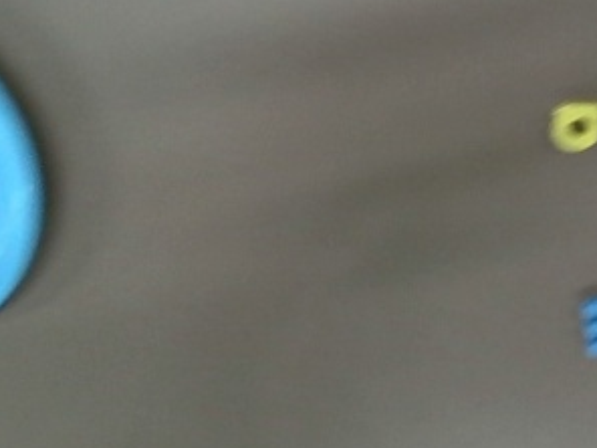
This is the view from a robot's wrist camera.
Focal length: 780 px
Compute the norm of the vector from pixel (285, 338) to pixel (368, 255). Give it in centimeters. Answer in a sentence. A straight line from pixel (285, 338) to pixel (368, 255) would be 7.0 centimeters long.
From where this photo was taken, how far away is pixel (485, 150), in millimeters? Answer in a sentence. Pixel (485, 150) appears at a camera distance of 413 millimeters.
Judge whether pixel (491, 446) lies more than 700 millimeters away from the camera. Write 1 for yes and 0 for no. 0
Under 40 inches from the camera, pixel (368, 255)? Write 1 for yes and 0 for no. 1
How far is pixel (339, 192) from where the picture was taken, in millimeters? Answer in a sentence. Measured from the camera, pixel (339, 192) is 426 millimeters away.
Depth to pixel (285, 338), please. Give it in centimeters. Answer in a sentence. Pixel (285, 338) sits 46.3 centimeters from the camera.
